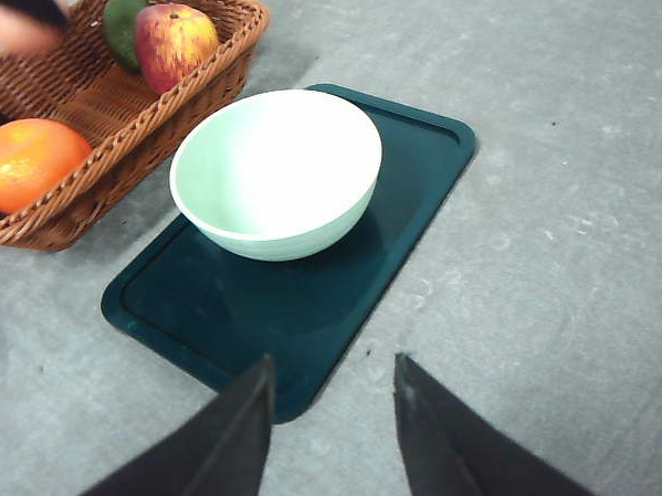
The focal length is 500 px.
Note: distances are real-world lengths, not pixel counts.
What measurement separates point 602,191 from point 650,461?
179 millimetres

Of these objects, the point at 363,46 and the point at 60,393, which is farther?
the point at 363,46

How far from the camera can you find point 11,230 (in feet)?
0.978

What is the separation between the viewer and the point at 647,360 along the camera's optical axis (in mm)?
276

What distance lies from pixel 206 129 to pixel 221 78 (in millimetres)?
94

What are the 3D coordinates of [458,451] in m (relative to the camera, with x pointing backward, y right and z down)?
(-0.079, 0.020, 0.032)

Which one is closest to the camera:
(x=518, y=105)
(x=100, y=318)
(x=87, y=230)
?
(x=100, y=318)

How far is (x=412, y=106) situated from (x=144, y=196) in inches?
9.12

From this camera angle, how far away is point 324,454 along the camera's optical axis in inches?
10.46

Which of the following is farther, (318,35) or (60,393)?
(318,35)

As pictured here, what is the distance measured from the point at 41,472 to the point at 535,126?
404mm

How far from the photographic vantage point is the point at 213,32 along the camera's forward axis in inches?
16.21

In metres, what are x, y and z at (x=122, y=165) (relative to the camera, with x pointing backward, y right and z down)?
(-0.368, -0.153, -0.061)

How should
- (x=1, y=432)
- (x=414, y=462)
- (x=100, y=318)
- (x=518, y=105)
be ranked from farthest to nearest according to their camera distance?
(x=518, y=105)
(x=100, y=318)
(x=1, y=432)
(x=414, y=462)

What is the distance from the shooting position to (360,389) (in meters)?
0.284

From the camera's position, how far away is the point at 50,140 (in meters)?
0.344

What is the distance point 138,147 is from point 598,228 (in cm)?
32.6

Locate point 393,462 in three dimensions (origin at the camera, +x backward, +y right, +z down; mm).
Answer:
(-260, 33, 111)

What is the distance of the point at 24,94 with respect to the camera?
0.438m

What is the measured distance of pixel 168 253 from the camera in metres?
0.354

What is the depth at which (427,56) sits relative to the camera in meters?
0.462

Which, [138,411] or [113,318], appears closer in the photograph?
[138,411]

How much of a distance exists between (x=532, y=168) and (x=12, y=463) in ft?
1.255
